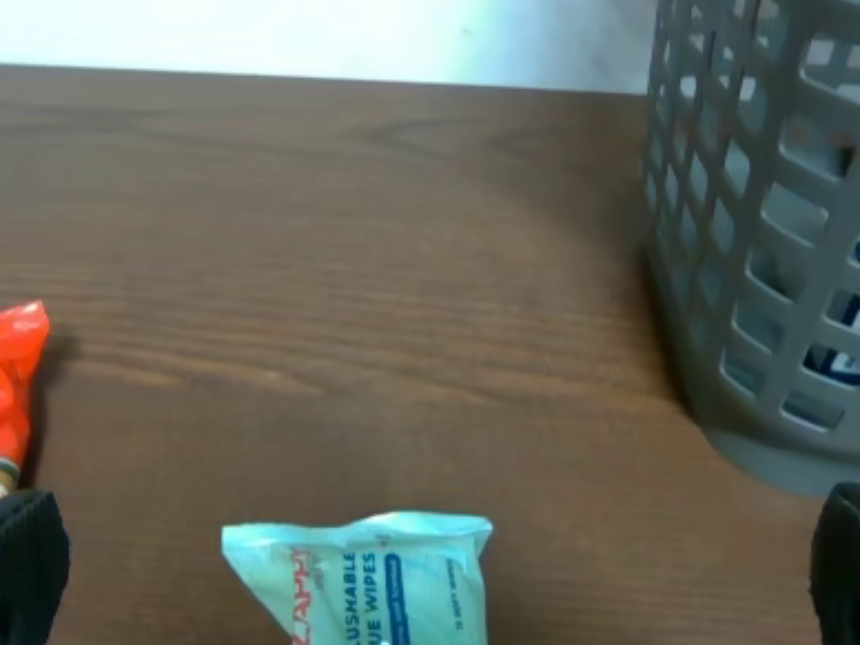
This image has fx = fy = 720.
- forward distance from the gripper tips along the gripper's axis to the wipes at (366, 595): 70 millimetres
